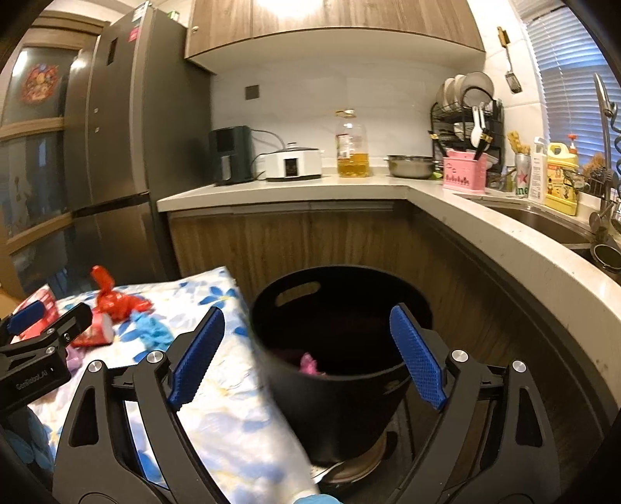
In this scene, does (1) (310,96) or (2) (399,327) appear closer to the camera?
(2) (399,327)

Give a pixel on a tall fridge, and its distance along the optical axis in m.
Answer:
(117,155), 0.658 m

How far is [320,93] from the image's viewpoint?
3.661 ft

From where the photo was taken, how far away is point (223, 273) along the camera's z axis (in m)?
0.569

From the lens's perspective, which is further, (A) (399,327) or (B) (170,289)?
(B) (170,289)

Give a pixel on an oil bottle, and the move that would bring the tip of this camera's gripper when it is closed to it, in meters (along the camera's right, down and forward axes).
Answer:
(350, 145), offset (0.199, -0.504, 0.880)

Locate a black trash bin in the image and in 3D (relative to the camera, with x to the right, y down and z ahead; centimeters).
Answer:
(341, 349), at (6.3, 18.9, 40.4)

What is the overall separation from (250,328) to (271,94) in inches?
52.48

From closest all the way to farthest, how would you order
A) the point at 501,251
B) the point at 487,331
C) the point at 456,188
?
the point at 501,251
the point at 487,331
the point at 456,188

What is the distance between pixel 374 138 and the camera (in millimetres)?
1176

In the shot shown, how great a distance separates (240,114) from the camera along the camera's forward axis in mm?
1198

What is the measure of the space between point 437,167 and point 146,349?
128.8cm

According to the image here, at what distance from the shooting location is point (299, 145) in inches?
48.32

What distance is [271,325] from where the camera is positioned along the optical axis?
12.88 inches

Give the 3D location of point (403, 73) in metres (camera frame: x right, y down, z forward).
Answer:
(0.550, -0.995, 1.004)

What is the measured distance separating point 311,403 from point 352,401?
0.130 feet

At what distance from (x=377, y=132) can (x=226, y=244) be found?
3.208ft

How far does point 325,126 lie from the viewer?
1.182m

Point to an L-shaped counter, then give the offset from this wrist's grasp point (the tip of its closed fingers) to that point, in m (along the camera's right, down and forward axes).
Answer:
(505, 241), offset (0.262, -0.044, 0.102)

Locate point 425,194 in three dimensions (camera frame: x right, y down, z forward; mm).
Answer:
(306, -136, 550)

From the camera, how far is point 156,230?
836 mm
